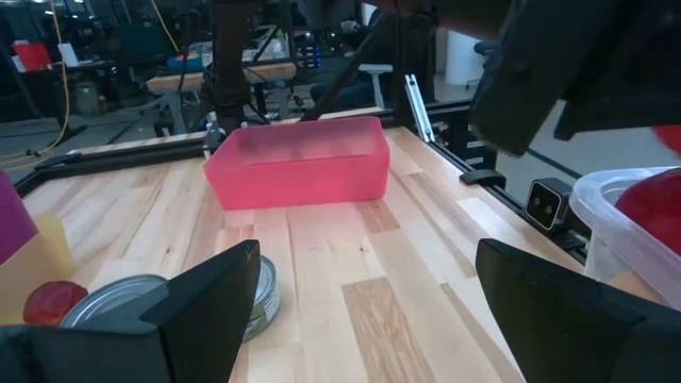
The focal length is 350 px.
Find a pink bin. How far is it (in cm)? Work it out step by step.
Location: (317, 161)
Edge pixels: (205, 172), (389, 156)
Apparent span = √((389 − 205)² + (172 − 156)²) = 185 px
True span ≈ 24.0 cm
Depth = focal length × true span ÷ apparent span = 350 × 24.0 ÷ 185 = 45.4 cm
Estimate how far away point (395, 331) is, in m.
0.282
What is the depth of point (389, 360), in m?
0.259
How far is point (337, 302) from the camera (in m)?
0.316
